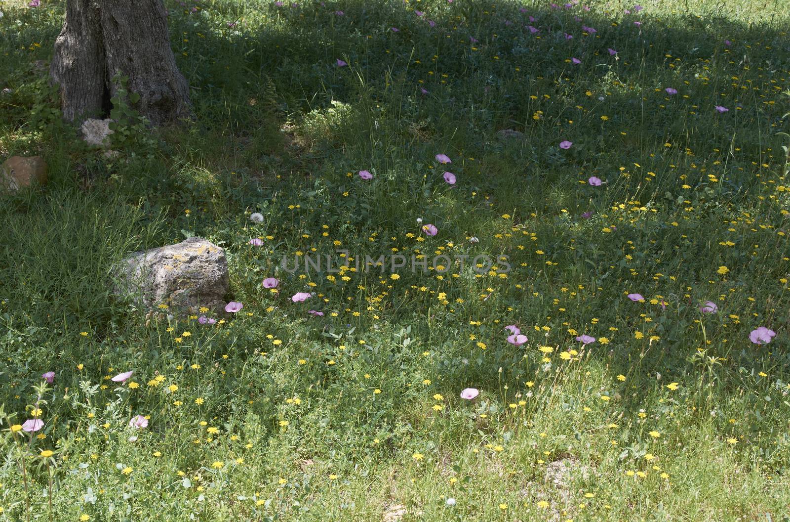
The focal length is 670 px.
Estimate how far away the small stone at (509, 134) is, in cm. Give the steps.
Opposite edges: (496, 134), (522, 134)
Physical span ≈ 22.3 cm
Apparent span = 522 − 496 = 26 px
Depth = focal length × physical span / apparent span = 670 × 22.3 / 26 = 574.7 cm
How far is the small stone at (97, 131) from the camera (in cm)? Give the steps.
Opposite edges: (81, 131), (113, 131)
Physical span ≈ 23.5 cm
Apparent span = 113 − 81 = 32 px
Depth = focal length × physical span / apparent span = 670 × 23.5 / 32 = 492.0 cm
